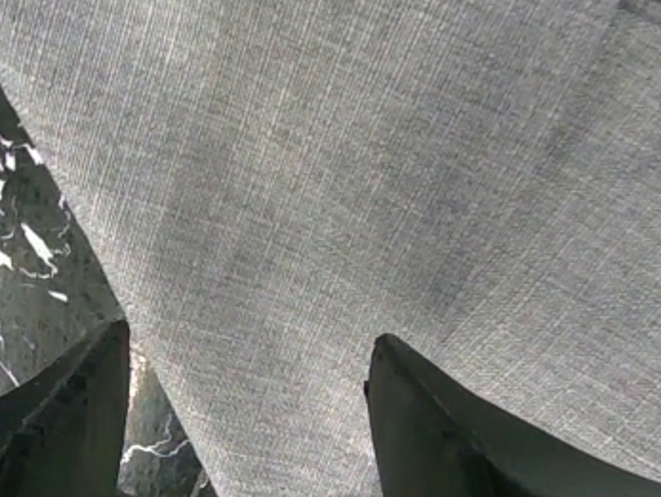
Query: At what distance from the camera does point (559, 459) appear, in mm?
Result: 88 millimeters
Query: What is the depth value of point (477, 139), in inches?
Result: 6.0 inches
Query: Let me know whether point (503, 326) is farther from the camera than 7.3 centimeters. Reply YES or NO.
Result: YES
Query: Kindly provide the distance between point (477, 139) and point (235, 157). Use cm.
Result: 5.0 centimeters
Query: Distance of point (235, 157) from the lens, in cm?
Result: 16.1 centimeters
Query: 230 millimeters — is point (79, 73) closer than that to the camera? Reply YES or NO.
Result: YES
